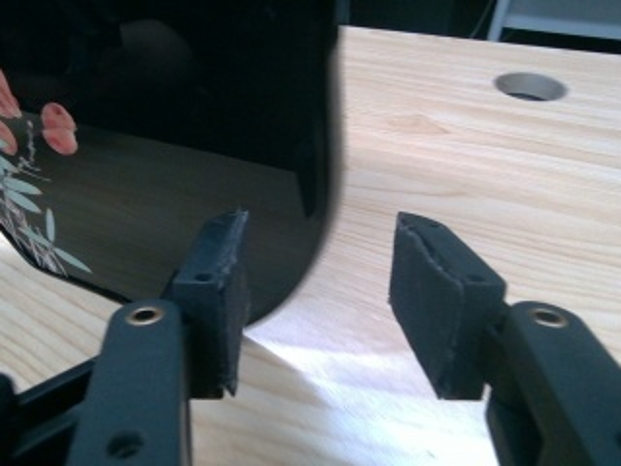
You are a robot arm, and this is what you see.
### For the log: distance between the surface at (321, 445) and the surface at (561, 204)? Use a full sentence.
The straight-line distance between the surface at (321, 445) and the surface at (561, 204) is 17.4 cm.

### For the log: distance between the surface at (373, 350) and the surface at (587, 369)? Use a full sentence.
The straight-line distance between the surface at (373, 350) and the surface at (587, 369) is 10.8 cm.

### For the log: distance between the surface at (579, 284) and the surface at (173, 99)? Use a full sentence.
The straight-line distance between the surface at (579, 284) and the surface at (173, 99) is 17.8 cm.

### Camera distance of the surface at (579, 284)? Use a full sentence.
The surface at (579, 284) sits 18.6 cm from the camera.

